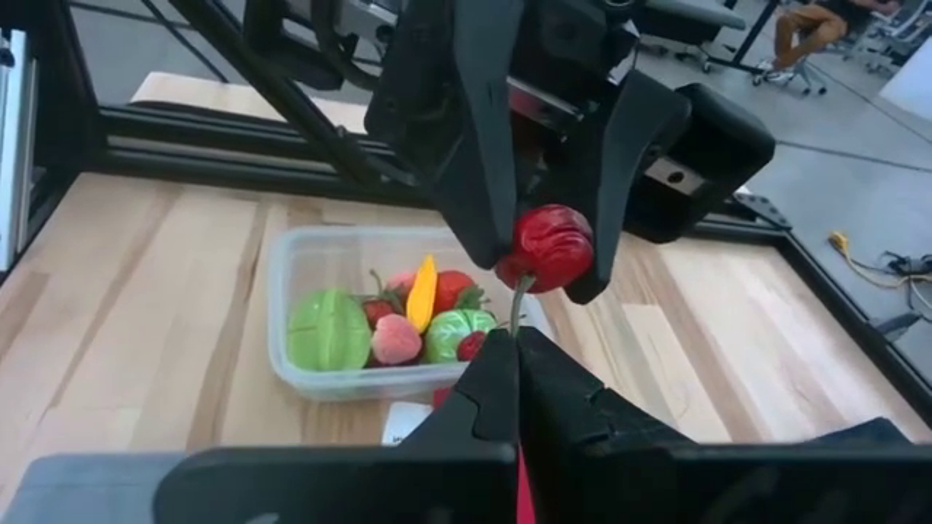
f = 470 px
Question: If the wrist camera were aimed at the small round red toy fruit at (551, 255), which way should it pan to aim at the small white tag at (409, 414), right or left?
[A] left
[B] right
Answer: A

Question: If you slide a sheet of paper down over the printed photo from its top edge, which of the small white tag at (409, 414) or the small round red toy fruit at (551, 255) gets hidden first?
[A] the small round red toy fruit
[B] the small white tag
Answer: A

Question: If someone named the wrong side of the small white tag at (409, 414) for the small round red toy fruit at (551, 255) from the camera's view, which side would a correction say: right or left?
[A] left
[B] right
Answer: B

